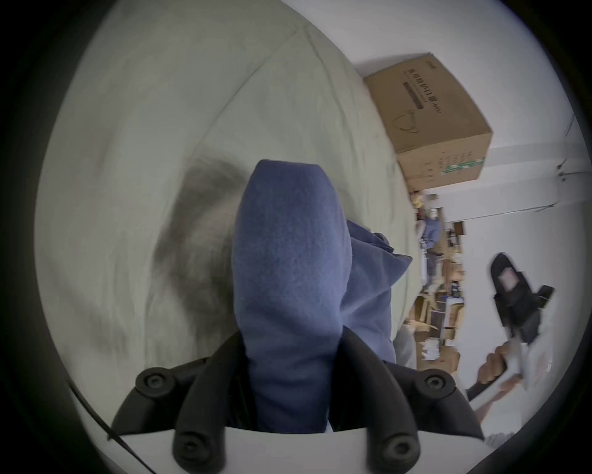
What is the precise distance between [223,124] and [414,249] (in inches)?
27.98

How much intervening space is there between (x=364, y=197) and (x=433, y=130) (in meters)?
0.670

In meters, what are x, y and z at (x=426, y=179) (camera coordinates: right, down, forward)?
(0.730, -0.327, 0.768)

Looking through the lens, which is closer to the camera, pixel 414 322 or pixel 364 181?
pixel 364 181

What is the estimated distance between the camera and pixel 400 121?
57.6cm

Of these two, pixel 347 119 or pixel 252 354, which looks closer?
pixel 252 354

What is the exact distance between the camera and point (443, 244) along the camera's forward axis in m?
1.290

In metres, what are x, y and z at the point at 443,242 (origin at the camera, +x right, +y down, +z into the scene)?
(1.413, 0.049, 1.297)

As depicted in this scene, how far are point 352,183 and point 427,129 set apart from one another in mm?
692

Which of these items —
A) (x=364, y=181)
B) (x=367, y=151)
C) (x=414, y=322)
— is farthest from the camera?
(x=414, y=322)

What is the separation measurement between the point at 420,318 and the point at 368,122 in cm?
136.3

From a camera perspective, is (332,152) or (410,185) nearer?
(332,152)

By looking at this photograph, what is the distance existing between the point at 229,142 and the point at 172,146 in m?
0.032

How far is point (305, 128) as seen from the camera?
0.426 ft

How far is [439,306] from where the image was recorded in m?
1.224

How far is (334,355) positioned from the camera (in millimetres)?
67

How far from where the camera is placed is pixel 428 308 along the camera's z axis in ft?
3.613

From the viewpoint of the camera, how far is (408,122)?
550 mm

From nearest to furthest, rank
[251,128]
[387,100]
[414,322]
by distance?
[251,128], [387,100], [414,322]

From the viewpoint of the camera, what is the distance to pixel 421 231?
72.2 centimetres

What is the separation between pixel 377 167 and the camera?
0.933 ft

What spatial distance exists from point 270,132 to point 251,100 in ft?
0.090

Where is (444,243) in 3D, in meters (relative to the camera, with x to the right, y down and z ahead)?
(1.422, 0.061, 1.296)
